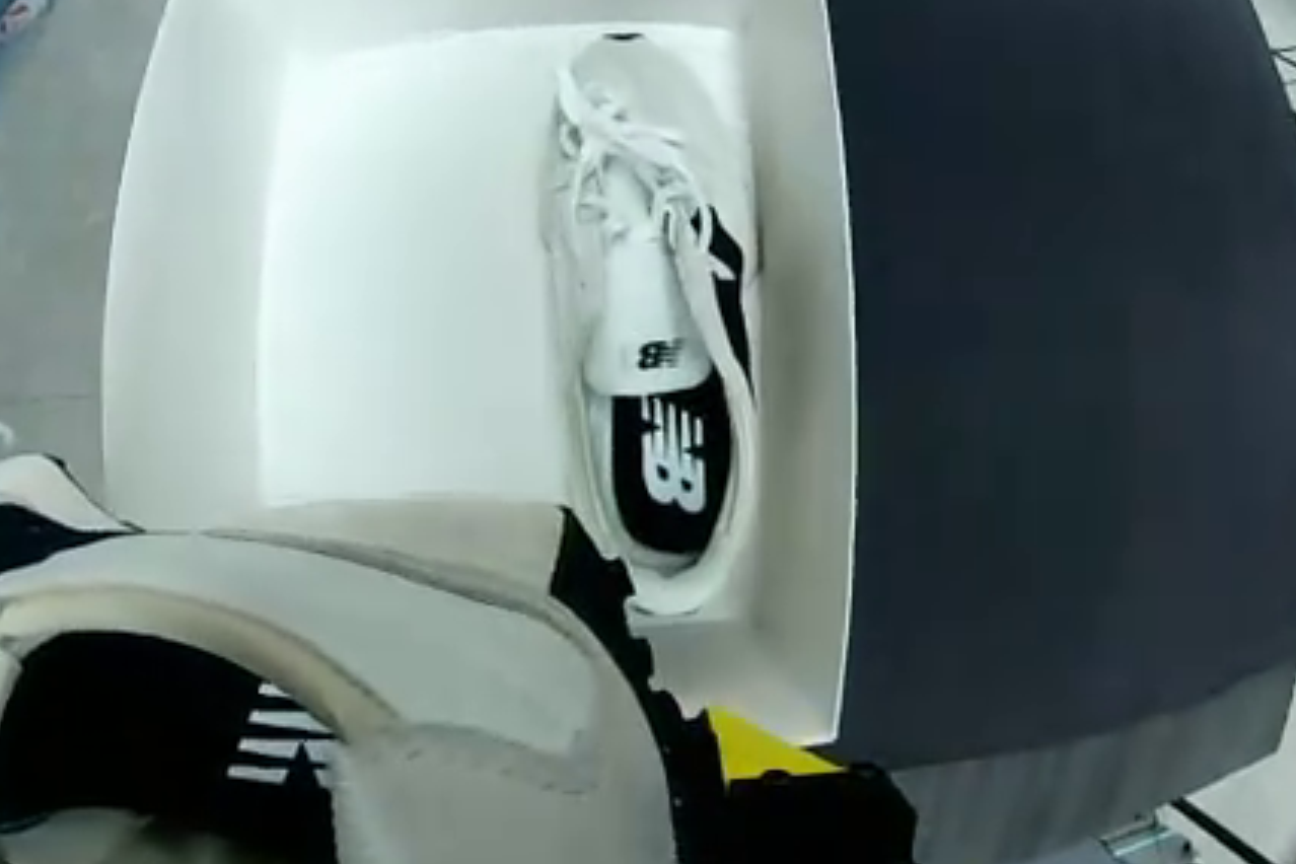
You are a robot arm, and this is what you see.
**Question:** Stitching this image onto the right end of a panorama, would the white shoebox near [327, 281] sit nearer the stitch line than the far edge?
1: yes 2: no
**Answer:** 1

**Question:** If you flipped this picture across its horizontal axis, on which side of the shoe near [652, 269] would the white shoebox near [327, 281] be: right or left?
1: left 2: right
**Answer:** 1

